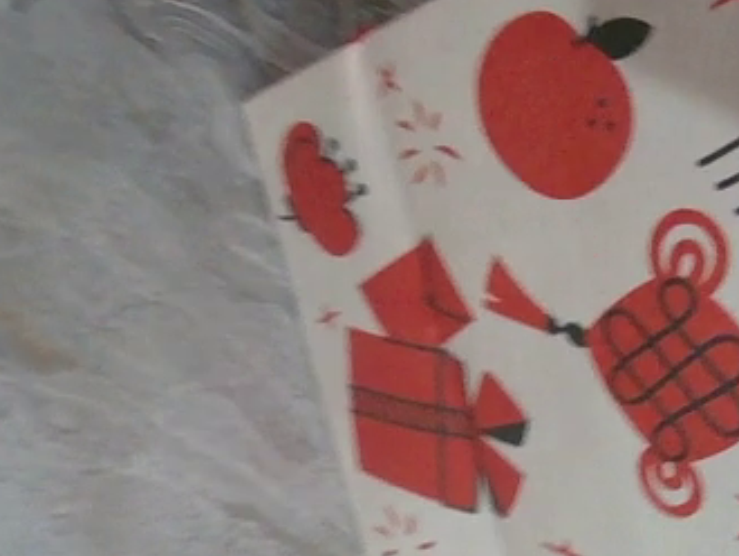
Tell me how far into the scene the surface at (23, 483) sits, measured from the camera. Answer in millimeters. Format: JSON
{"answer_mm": 206}
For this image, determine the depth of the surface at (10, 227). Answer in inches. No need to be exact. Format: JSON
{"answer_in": 8}
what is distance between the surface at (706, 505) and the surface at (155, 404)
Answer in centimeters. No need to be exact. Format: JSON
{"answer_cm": 14}
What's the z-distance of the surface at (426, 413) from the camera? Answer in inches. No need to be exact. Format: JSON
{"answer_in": 9}
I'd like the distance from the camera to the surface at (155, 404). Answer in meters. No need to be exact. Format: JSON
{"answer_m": 0.23}
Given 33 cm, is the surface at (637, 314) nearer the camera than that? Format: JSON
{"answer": true}
